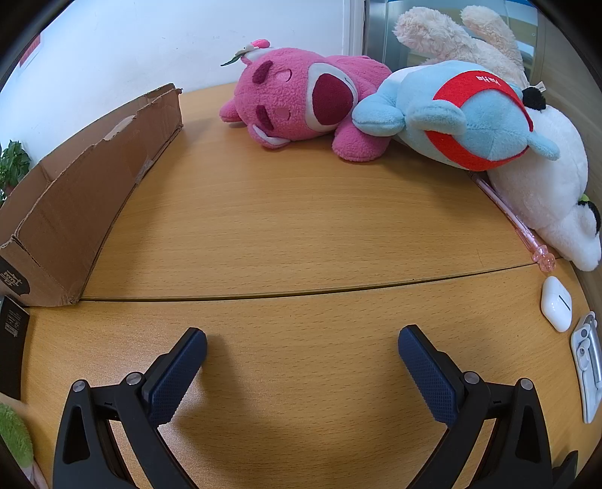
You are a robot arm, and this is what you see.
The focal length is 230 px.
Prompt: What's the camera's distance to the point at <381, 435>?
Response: 8.1 centimetres

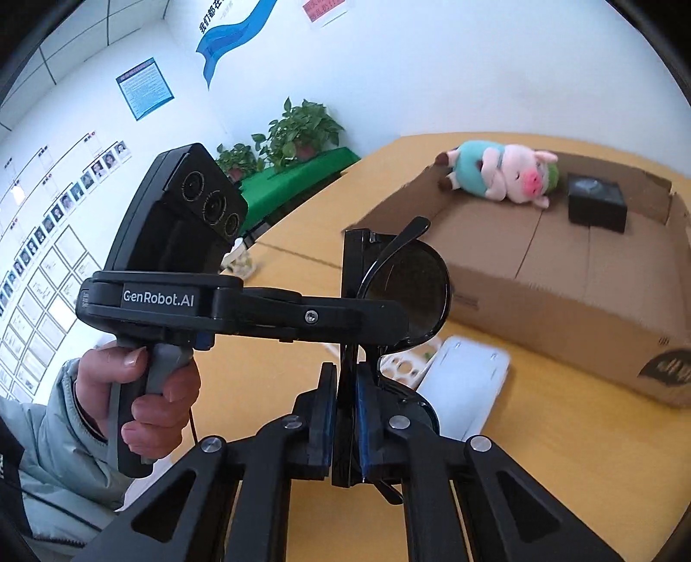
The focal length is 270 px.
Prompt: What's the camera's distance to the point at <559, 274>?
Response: 22.9 centimetres

